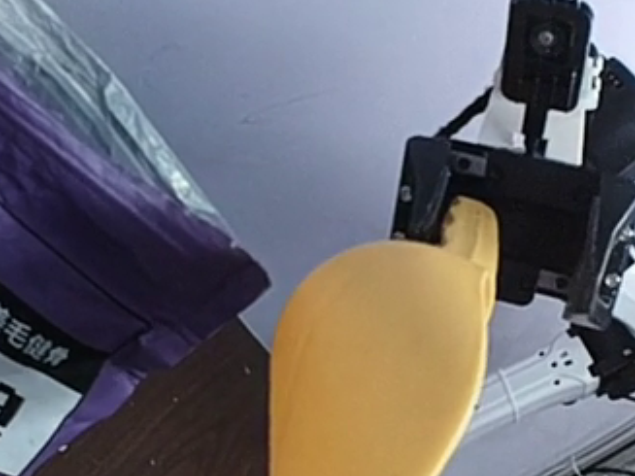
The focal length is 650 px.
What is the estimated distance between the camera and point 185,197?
204 mm

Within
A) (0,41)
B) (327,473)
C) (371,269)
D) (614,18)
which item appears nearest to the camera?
(327,473)

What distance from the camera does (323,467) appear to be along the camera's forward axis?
0.323 ft

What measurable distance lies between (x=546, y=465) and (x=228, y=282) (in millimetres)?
783

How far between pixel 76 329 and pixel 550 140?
10.17 inches

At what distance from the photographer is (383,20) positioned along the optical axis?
0.759 meters

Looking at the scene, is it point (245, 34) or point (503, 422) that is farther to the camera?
point (245, 34)

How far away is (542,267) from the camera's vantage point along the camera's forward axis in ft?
0.963

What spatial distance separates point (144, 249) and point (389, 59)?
0.631 metres

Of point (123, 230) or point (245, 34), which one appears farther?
point (245, 34)

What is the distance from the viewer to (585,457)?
805mm

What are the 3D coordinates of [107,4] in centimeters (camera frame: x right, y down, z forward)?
(-28.0, -32.1, 82.4)

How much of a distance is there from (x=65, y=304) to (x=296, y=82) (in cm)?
64.3

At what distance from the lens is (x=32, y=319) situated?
0.622 ft

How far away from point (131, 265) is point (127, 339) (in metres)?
0.029

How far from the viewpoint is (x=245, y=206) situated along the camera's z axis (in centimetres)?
85.0

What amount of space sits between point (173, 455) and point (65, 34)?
455 millimetres

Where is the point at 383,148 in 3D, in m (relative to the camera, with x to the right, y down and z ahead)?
(0.081, -0.109, 0.795)

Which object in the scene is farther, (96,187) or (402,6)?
(402,6)

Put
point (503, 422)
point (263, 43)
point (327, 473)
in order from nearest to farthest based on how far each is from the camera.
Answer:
point (327, 473) → point (503, 422) → point (263, 43)

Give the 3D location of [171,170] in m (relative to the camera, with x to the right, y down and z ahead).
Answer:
(-0.046, -0.022, 0.205)

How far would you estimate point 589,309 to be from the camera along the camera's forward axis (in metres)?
0.221

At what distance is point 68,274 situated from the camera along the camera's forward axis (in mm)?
193
